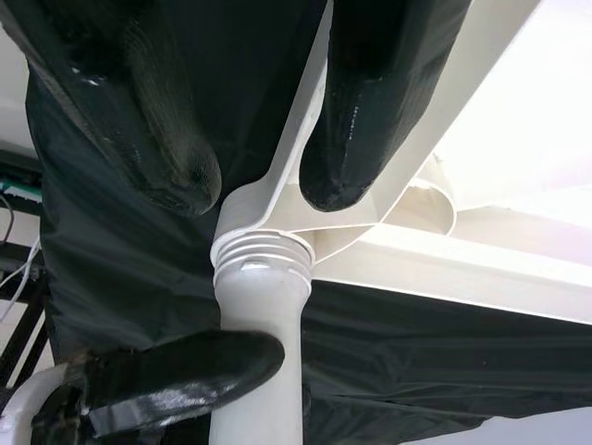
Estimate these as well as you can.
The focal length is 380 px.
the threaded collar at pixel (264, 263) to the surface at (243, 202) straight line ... 3.7 cm
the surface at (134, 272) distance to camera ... 28.1 cm
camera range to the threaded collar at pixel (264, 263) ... 17.6 cm
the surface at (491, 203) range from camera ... 22.4 cm
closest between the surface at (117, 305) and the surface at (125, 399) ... the surface at (125, 399)
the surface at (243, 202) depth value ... 19.6 cm
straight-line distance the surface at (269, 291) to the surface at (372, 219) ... 6.4 cm
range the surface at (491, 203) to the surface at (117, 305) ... 28.2 cm
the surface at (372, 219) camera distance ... 19.1 cm
